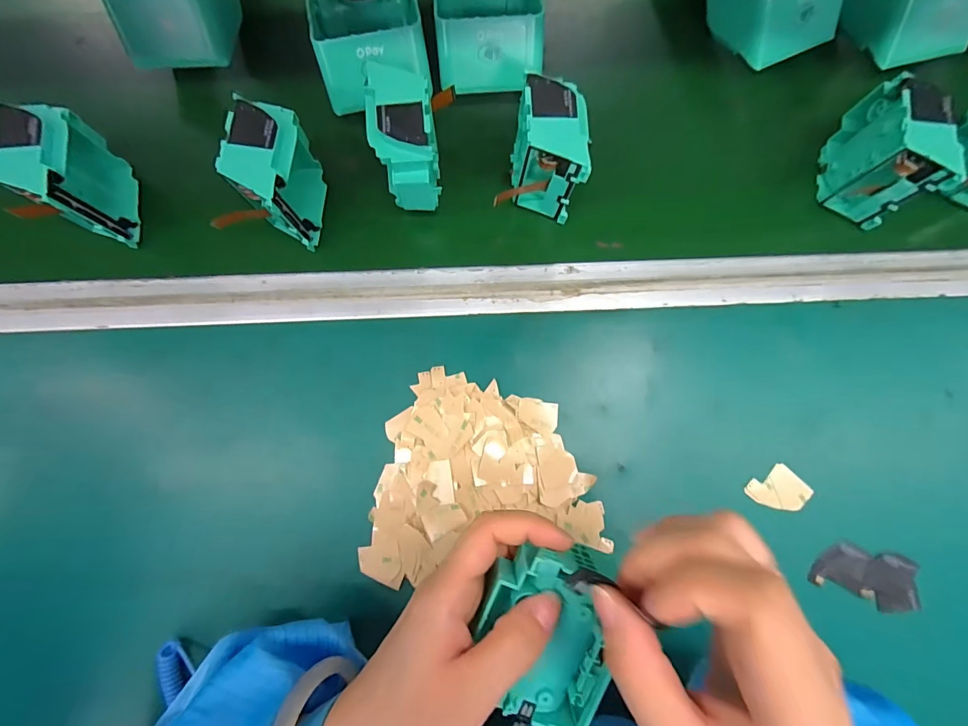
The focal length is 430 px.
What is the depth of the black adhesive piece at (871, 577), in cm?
30.3
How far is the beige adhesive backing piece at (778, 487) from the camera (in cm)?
30.8
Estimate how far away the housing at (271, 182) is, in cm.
30.9
